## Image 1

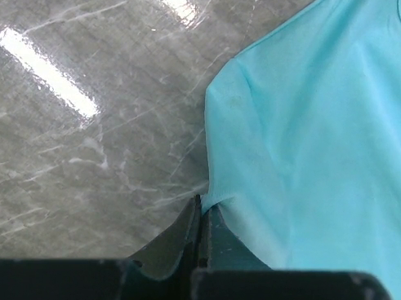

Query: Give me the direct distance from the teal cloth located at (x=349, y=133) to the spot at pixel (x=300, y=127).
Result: ~42 millimetres
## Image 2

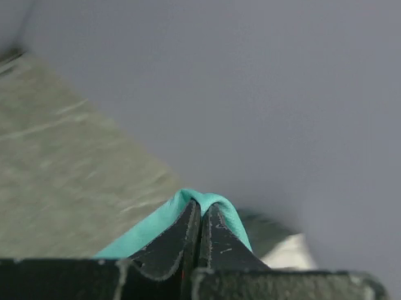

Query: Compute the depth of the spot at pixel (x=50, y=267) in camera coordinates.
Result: ~34 millimetres
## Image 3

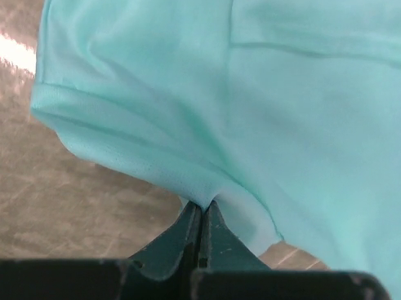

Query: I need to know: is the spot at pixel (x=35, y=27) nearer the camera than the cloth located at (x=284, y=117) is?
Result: yes
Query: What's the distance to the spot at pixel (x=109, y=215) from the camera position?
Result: ~229 millimetres
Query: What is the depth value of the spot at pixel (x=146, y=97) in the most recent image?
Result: ~197 millimetres
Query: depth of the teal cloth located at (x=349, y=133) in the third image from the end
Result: ~238 millimetres
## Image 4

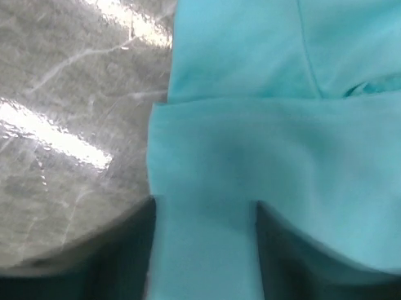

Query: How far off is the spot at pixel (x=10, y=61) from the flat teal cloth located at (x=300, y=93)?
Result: ~174 millimetres
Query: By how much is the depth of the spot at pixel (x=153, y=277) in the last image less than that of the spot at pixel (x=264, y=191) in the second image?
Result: 486 millimetres
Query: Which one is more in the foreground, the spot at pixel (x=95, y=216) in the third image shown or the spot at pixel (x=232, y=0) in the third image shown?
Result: the spot at pixel (x=232, y=0) in the third image shown
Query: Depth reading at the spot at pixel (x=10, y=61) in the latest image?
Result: ~191 millimetres
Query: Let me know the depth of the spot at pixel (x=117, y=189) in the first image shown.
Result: ~226 millimetres
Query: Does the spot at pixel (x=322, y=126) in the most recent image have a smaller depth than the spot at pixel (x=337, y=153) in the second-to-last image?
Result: yes
